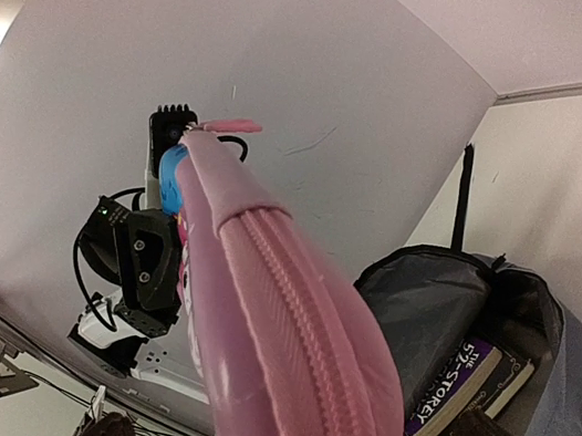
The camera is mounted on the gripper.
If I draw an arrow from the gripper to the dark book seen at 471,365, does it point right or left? Right.
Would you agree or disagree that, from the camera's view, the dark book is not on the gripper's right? Disagree.
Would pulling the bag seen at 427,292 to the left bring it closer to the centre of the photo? Yes.
